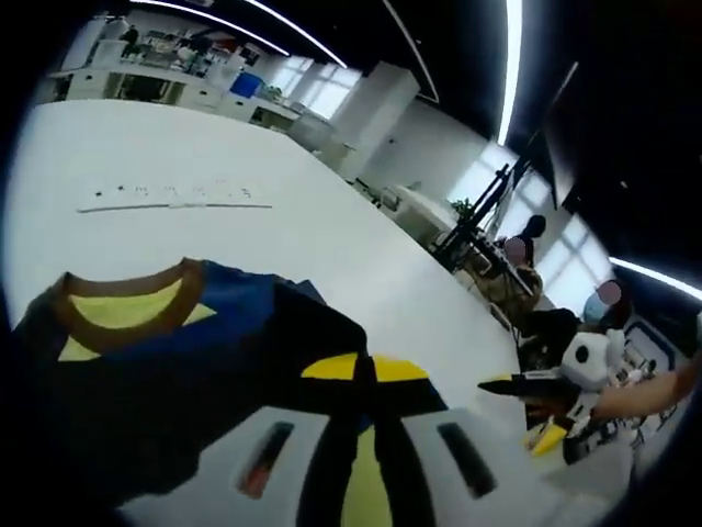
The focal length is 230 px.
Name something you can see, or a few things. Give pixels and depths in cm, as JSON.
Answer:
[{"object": "thin white strip", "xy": [191, 205], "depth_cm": 22.4}]

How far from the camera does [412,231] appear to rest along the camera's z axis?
257.4 cm

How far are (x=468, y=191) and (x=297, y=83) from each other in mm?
5249

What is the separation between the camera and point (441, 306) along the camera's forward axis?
17.08 inches

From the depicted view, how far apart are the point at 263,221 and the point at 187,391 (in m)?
0.247

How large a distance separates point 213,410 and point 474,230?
0.817 metres

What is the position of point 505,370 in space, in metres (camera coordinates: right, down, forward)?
(0.302, 0.237, 0.377)

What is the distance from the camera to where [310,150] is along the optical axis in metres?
2.284

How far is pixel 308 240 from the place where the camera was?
333mm

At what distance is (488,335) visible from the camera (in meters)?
0.473

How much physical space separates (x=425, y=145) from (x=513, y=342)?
487.9 cm

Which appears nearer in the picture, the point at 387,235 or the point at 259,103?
the point at 387,235

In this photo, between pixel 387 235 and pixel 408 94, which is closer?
pixel 387 235

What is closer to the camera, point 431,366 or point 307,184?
point 431,366

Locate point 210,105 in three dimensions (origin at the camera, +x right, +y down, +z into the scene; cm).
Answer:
(-133.2, -133.4, 137.6)

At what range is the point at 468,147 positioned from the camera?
4128 mm

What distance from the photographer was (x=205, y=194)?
10.10 inches

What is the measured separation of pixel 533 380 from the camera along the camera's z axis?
215mm
